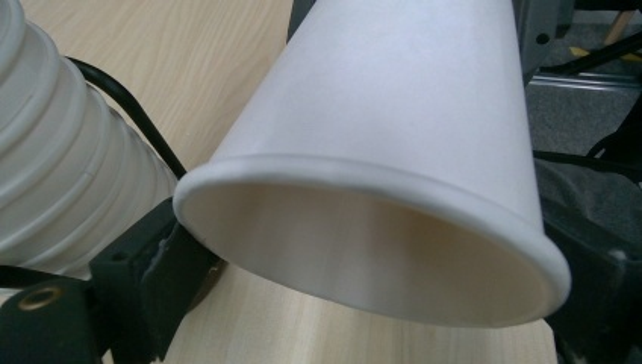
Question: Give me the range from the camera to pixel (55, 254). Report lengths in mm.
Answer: 115 mm

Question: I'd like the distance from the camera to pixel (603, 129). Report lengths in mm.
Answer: 1058 mm

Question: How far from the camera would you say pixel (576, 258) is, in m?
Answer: 0.066 m

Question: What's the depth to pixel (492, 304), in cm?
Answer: 7.8 cm

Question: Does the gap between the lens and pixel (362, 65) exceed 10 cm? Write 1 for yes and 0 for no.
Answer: 0

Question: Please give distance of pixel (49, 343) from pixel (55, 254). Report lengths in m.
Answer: 0.083 m

